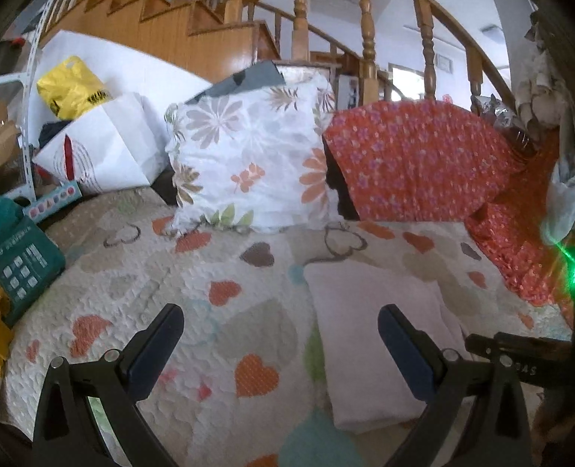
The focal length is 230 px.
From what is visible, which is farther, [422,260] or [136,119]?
[136,119]

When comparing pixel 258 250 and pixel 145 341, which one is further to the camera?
pixel 258 250

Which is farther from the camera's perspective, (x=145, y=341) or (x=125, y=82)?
(x=125, y=82)

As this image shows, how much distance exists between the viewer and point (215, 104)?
0.522m

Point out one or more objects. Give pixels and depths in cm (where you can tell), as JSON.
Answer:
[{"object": "quilt", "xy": [171, 286], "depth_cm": 36.2}, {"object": "yellow bag", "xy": [71, 88]}, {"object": "teal box", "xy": [18, 264]}, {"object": "orange floral cloth", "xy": [414, 155], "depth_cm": 54.8}, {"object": "garment", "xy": [374, 323]}, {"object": "white floral pillow", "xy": [246, 159], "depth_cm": 51.7}]

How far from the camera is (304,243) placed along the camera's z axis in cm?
49.6

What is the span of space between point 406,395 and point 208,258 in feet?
1.346

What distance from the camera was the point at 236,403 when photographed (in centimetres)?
19.5

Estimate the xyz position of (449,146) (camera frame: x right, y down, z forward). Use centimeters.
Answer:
(47.4, -25.5, 51.6)

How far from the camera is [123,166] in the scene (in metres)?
0.549

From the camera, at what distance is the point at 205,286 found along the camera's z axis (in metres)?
0.373

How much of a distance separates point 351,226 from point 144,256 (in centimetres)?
48.8

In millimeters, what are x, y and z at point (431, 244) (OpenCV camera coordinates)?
(363, 25, 499)

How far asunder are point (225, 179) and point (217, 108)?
20.4cm

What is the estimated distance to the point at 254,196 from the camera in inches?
20.27

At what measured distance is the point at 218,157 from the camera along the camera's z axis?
528 millimetres

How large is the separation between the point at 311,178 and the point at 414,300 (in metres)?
0.342

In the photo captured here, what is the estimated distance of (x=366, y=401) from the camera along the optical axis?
18.8 centimetres
